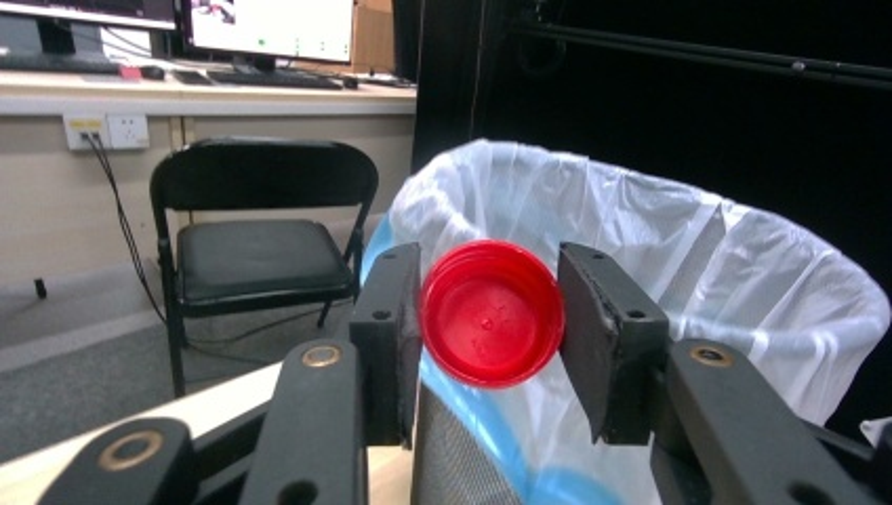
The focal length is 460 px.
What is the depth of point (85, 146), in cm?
110.2
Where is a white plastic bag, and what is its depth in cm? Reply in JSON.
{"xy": [676, 240], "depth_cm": 33.2}
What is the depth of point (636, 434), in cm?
7.9
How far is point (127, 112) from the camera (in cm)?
113.6
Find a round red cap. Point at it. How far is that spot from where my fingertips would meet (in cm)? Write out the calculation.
Where the fingertips would meet: at (487, 278), depth ~ 11.2 cm
Round red cap: at (489, 314), depth ~ 10.8 cm
Ahead = object depth - fingertip depth = 10.8 - 11.2 = -0.4 cm
Right of the fingertips ~ 0.0 cm
Down from the fingertips ~ 0.8 cm
Total distance = sqrt(ahead**2 + right**2 + down**2) = sqrt((-0.4)**2 + 0.0**2 + 0.8**2) = 0.9 cm
